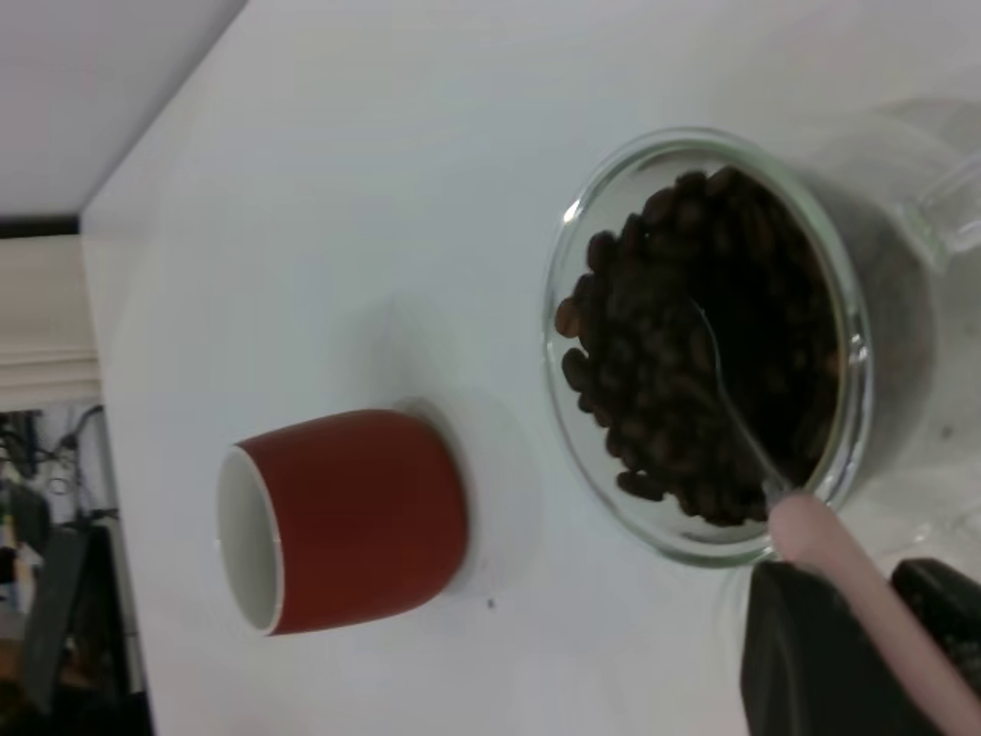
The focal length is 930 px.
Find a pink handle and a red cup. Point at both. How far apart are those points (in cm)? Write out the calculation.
Pink handle: pixel (808, 532), depth ≈ 13.2 cm
Red cup: pixel (342, 509), depth ≈ 37.2 cm
Difference across the image ≈ 10.6 cm
Depth difference = 37.2 - 13.2 = 24.0 cm
Distance = √(difference across the image² + depth difference²) = √(10.6² + 24.0²) = 26.2 cm
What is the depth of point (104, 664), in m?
1.35
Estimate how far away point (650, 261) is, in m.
0.21
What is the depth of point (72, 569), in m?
1.35
